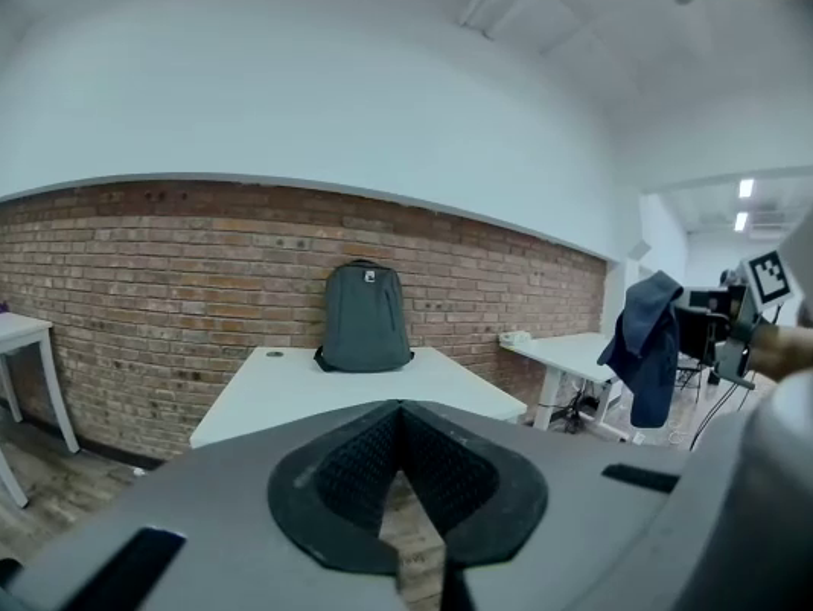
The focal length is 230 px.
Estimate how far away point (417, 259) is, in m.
1.071
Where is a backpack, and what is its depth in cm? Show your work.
Position in the image: (363, 317)
Edge pixels: (323, 316), (404, 316)
Span in the image = 404 - 323 = 81 px
Actual span ≈ 28.2 cm
Distance from the camera = focal length × actual span / span in the image = 230 × 28.2 / 81 = 80.1 cm
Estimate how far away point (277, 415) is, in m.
0.444
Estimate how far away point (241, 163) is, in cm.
67.9
